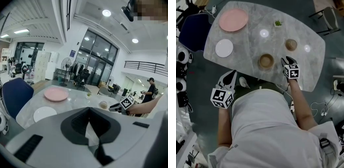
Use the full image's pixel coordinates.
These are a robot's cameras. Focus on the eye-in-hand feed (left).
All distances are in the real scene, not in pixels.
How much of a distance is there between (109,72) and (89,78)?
2.074 metres

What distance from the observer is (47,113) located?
267 millimetres

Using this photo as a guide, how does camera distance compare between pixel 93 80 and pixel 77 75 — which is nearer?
pixel 77 75

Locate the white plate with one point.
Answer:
(45,113)

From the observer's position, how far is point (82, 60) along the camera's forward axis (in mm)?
3552

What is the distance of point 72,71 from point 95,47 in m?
2.813

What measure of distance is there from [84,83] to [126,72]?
14.449 feet

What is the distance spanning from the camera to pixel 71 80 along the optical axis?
3.774 metres

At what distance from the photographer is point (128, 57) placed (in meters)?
3.730

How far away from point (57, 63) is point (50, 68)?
0.687m

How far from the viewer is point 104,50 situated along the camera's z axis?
3721 mm

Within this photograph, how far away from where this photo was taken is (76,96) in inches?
24.04

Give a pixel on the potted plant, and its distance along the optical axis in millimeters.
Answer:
[89,95], 611 millimeters

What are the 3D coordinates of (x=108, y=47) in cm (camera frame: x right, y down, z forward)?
(220.1, -347.0, 368.2)

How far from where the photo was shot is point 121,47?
3.486 m

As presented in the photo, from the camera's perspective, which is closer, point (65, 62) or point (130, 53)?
point (65, 62)

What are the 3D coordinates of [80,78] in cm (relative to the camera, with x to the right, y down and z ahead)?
(-20.1, -27.0, 261.1)

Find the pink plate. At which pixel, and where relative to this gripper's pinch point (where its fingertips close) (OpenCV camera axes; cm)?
(57, 94), offset (-31.2, 6.4, 39.9)

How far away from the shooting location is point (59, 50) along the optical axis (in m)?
2.762

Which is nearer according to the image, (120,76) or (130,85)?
(120,76)
